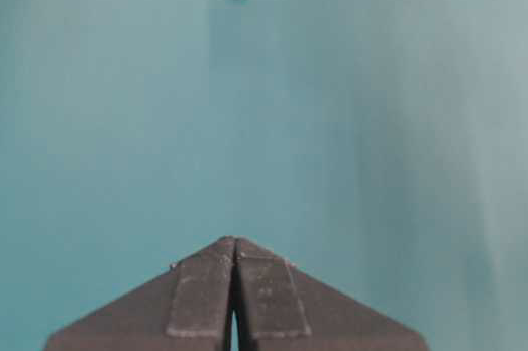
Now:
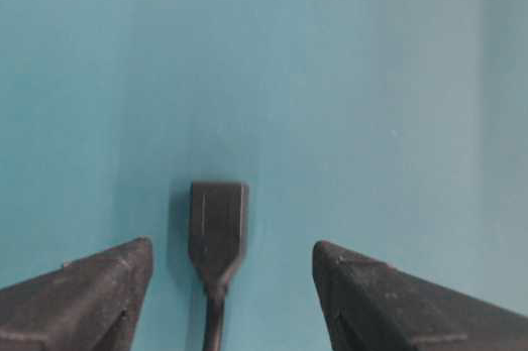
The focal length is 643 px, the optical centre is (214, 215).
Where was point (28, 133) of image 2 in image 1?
[85, 266]
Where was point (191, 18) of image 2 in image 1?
[185, 197]
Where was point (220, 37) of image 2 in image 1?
[203, 207]
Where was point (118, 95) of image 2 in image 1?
[141, 242]
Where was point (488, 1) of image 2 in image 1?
[363, 182]
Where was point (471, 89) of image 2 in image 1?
[358, 232]
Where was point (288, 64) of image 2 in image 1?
[244, 221]
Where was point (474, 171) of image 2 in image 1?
[364, 282]
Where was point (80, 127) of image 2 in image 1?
[117, 262]
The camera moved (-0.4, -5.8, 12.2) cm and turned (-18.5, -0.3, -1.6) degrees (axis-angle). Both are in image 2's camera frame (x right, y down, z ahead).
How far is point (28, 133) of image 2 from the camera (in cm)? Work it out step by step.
In image 1: (85, 266)
Lens distortion: small
With the camera's turn undone = (85, 266) rotated by (18.5, 0.3, 1.6) degrees = (87, 51)
Parallax in y = 51 - 133 = -82 px
Pixels from centre = 51 - 215 = -164 px
Depth = (focal length * move down - pixels from centre * move ahead) / parallax = (643 * (-5.8) - (-164) * 12.2) / (-82) = (-3729.4 - (-2000.8)) / (-82) = -1728.6 / (-82) = 21.1 cm
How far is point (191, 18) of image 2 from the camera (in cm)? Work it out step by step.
In image 1: (185, 197)
Lens distortion: small
With the camera's turn undone = (185, 197) rotated by (18.5, 0.3, 1.6) degrees = (190, -21)
Parallax in y = -21 - 18 = -39 px
Pixels from centre = -21 - 215 = -236 px
Depth = (focal length * move down - pixels from centre * move ahead) / parallax = (643 * (-5.8) - (-236) * 12.2) / (-39) = (-3729.4 - (-2879.2)) / (-39) = -850.2 / (-39) = 21.8 cm
